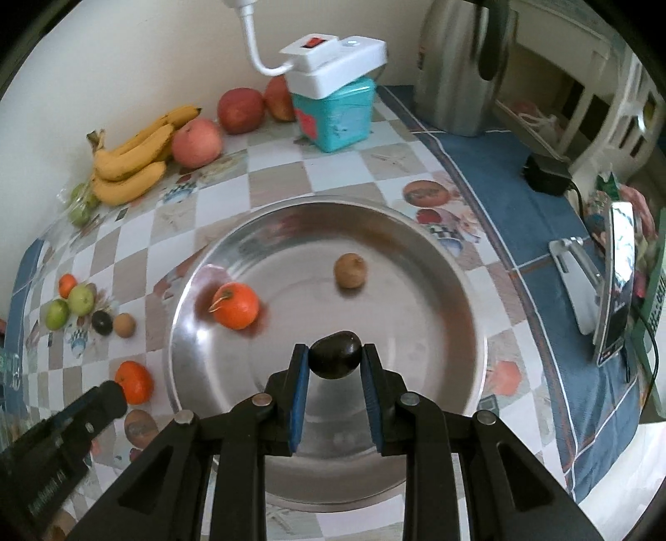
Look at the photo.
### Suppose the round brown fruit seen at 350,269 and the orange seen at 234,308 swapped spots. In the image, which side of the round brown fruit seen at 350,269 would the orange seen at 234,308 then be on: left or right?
right

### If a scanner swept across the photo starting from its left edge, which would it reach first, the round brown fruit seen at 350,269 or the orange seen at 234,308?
the orange

